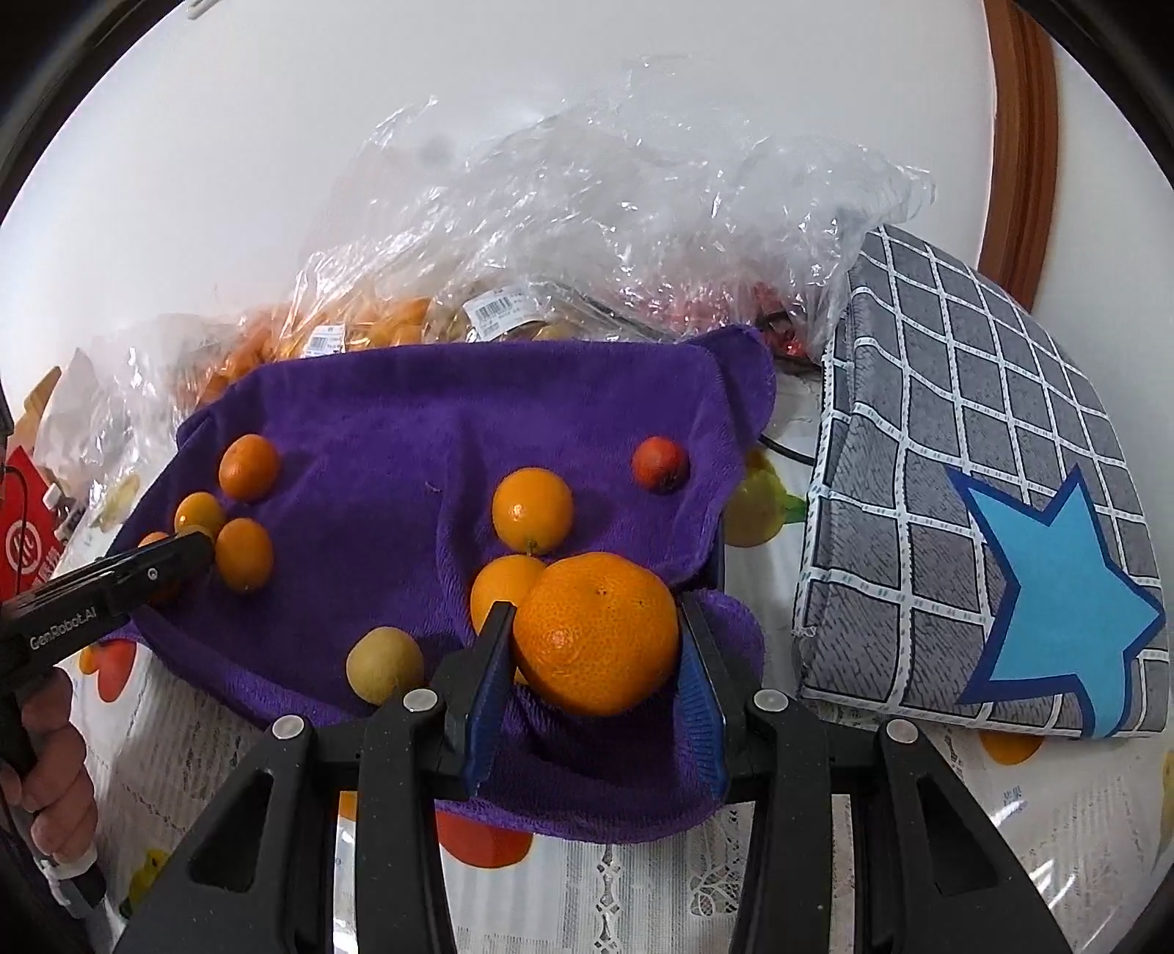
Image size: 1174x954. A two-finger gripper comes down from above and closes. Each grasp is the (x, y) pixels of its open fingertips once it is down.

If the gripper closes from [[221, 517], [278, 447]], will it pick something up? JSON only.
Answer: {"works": false, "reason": "blocked"}

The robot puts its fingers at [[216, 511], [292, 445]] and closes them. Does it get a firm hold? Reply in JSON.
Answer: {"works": false, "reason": "blocked"}

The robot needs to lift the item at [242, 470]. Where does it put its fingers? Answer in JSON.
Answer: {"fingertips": [[233, 528], [282, 434]]}

